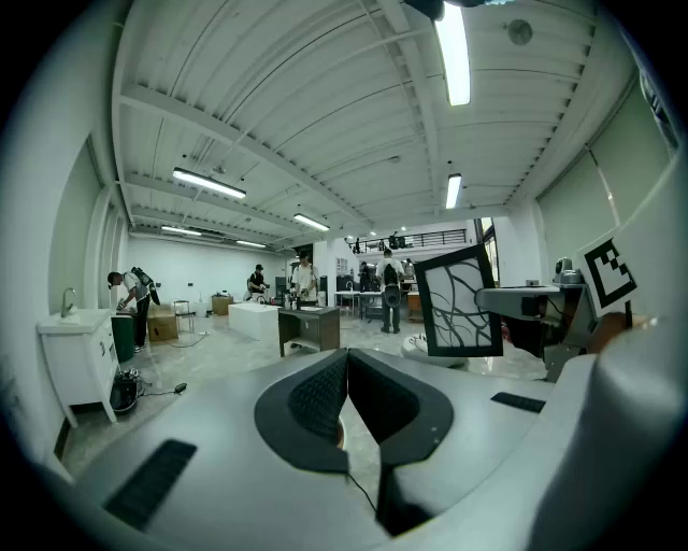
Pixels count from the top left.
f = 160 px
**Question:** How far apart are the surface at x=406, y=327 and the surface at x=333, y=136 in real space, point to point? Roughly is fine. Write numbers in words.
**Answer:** thirteen feet

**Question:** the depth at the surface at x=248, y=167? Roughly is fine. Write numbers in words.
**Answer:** seven feet

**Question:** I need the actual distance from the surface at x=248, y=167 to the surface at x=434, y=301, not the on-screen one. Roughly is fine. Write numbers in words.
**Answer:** ten feet

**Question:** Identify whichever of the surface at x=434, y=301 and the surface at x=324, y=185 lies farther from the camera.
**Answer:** the surface at x=324, y=185

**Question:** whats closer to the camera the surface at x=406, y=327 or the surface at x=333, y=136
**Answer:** the surface at x=333, y=136

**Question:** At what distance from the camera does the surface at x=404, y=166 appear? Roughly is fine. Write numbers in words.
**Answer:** eight feet

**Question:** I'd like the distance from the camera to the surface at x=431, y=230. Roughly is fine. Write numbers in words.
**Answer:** nineteen feet

